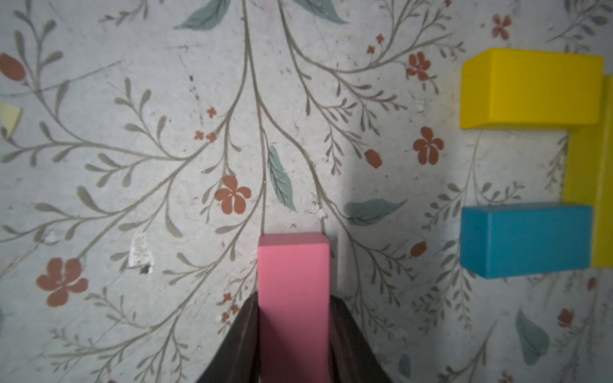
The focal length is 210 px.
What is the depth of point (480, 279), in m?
0.115
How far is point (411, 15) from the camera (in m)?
0.101
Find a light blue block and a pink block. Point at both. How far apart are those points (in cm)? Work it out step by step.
Light blue block: pixel (526, 238), depth: about 10.0 cm
Pink block: pixel (292, 256), depth: about 8.3 cm
Offset across the image: about 11.0 cm
Depth offset = 10.0 - 8.3 = 1.7 cm
Distance = sqrt(offset across the image^2 + depth offset^2) = sqrt(11.0^2 + 1.7^2) = 11.1 cm
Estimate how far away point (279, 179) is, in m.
0.097
